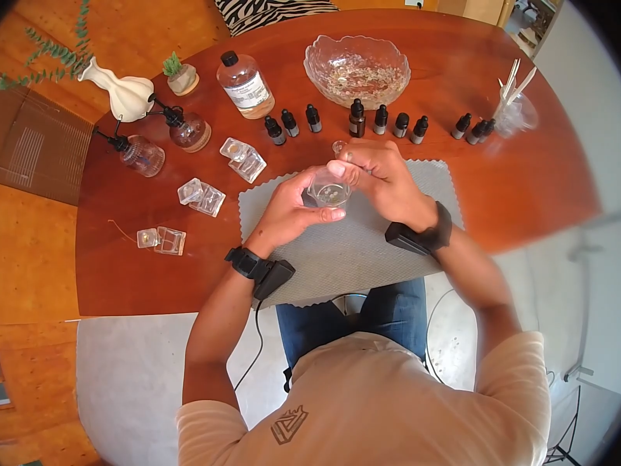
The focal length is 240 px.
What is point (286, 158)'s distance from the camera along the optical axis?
42.9cm

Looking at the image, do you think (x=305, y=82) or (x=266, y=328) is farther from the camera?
(x=266, y=328)

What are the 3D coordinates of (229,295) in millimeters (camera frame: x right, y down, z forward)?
(-119, 92, 331)

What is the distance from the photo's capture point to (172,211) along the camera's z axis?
0.453 m

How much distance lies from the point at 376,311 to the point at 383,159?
0.478m

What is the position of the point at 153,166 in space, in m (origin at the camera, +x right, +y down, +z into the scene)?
(-0.356, -0.159, 0.448)

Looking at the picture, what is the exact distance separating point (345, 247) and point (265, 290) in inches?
5.56

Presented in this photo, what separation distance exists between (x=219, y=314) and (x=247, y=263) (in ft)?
0.300

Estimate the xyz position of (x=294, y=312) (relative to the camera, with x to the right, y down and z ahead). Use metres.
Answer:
(-0.041, 0.206, 0.596)

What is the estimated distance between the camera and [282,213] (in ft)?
1.063

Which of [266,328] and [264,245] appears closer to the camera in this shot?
[264,245]

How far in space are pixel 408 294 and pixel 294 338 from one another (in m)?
0.320

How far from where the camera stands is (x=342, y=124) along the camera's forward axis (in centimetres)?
42.6

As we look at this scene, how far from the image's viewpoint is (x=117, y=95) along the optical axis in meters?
0.385

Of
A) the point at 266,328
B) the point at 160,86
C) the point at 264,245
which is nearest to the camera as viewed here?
the point at 264,245

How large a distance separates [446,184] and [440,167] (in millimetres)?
31

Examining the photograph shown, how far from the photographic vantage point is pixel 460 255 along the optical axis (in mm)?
280

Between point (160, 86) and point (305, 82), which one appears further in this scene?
point (160, 86)

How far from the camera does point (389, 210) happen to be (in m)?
0.247

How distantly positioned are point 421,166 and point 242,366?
120.0cm

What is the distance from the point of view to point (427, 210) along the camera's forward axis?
0.846 feet

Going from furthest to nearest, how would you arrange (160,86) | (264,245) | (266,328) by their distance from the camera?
(266,328), (160,86), (264,245)

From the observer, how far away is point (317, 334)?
1.826 feet
